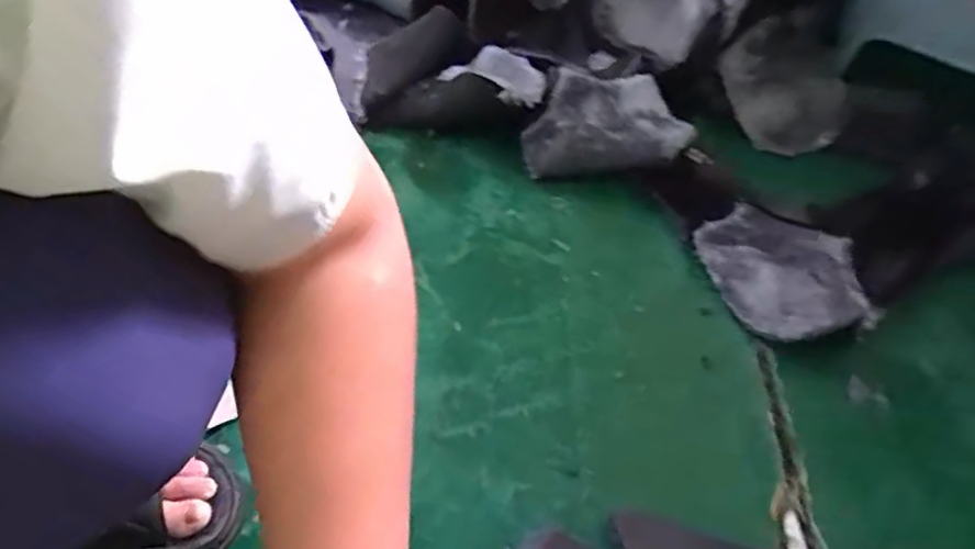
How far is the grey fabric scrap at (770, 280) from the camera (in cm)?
64.8
